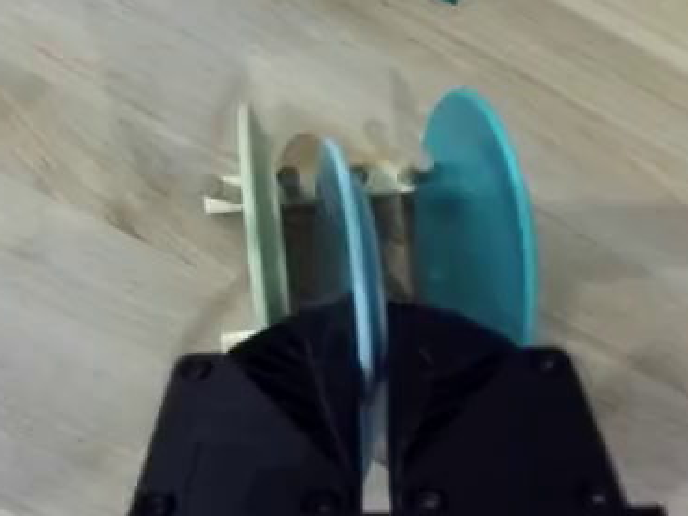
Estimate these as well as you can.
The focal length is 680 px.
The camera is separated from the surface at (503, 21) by 12.2 inches.
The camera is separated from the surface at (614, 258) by 12.3 inches.
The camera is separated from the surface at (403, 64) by 12.2 inches.
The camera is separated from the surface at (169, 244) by 12.2 inches.
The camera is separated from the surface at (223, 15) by 12.1 inches.
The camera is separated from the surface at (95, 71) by 12.1 inches.
